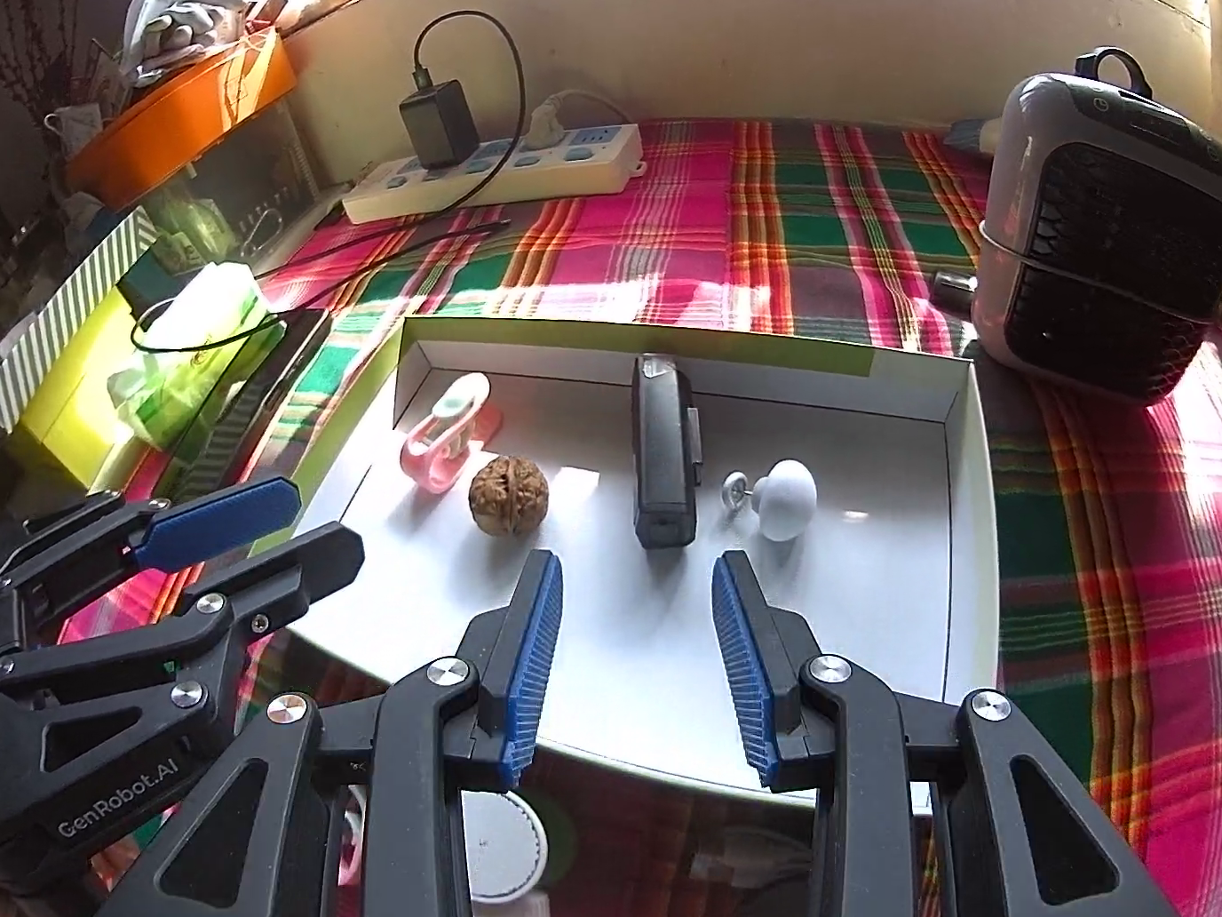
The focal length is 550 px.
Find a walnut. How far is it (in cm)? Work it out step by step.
Pixel: (504, 492)
Endpoints: (469, 495), (548, 495)
Apparent span = 548 − 469 = 79 px
Actual span ≈ 2.7 cm
Depth = focal length × actual span / apparent span = 550 × 2.7 / 79 = 18.8 cm
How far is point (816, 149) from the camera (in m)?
0.36
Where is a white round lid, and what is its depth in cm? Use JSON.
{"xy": [504, 837], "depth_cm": 10.4}
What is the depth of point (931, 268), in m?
0.26
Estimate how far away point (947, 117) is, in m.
0.35
